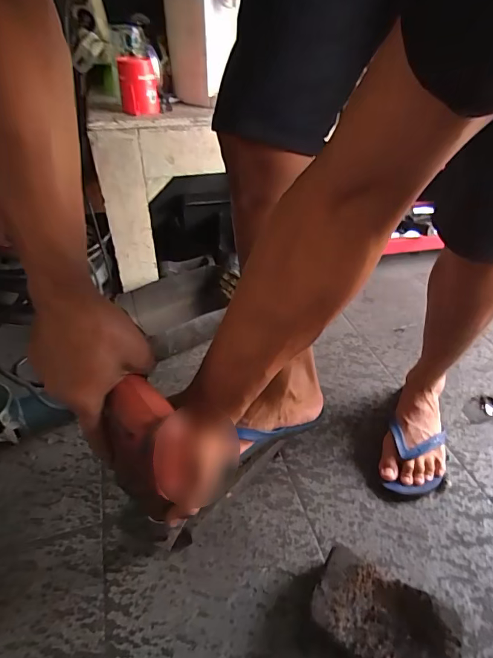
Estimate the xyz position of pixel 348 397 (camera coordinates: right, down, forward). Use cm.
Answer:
(20.8, 13.9, 79.5)

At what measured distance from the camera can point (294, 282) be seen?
0.32 metres

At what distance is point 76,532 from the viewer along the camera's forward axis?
58.4cm

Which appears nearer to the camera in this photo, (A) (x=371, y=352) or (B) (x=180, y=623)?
(B) (x=180, y=623)

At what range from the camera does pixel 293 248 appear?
0.31 metres

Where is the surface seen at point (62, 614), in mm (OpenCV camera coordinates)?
(-234, 365, 503)

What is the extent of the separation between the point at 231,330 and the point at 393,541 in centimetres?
44.6

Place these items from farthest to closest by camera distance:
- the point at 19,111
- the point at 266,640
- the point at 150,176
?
1. the point at 150,176
2. the point at 266,640
3. the point at 19,111

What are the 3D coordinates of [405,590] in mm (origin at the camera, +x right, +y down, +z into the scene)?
(202, 332, 486)

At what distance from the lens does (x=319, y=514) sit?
61.0 cm

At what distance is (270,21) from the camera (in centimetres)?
38.4

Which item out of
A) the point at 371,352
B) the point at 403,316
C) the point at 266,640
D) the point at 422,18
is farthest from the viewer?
the point at 403,316

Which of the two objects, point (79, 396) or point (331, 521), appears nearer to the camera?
point (79, 396)

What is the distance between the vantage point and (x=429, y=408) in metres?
0.68

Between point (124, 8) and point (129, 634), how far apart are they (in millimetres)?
1166

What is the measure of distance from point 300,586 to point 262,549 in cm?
7.1

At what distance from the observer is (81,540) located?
0.57 meters

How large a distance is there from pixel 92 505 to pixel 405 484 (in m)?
0.50

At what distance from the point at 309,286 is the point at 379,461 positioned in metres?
0.47

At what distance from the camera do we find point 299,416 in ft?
2.13

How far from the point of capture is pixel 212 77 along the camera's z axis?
2.718ft

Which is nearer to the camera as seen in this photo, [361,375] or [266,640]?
[266,640]

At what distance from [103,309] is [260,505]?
1.430ft
